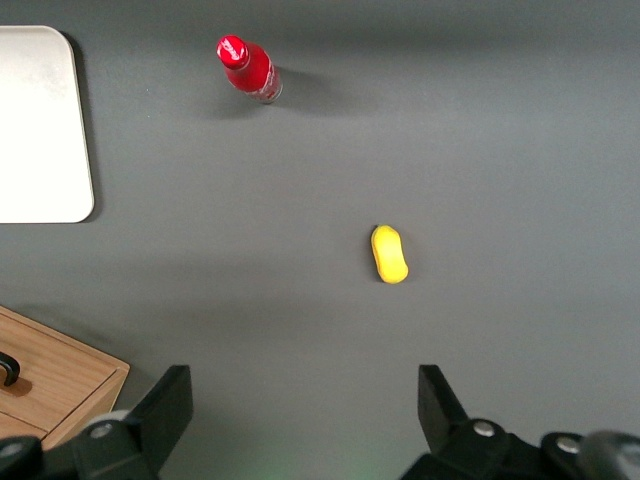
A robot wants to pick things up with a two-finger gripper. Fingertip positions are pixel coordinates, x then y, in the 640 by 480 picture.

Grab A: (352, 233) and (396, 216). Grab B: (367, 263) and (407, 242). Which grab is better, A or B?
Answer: B

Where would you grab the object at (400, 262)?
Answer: [[367, 258], [406, 247]]

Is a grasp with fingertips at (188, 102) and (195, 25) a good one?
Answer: No

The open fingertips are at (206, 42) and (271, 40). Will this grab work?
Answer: Yes

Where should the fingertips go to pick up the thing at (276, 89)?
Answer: [[239, 99], [249, 23]]

